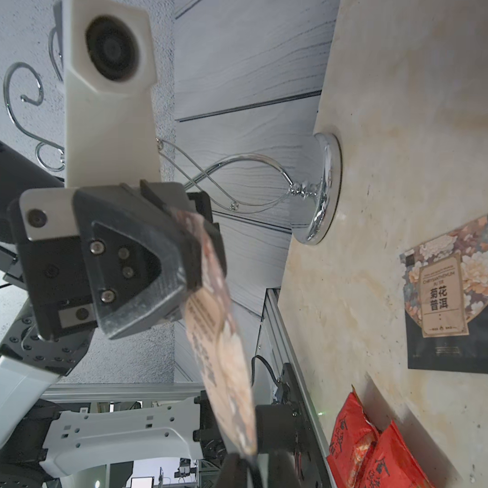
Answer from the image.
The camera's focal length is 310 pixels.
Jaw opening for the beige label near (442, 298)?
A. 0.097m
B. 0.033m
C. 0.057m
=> B. 0.033m
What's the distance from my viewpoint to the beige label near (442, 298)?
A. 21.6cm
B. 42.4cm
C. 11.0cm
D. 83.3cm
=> A. 21.6cm
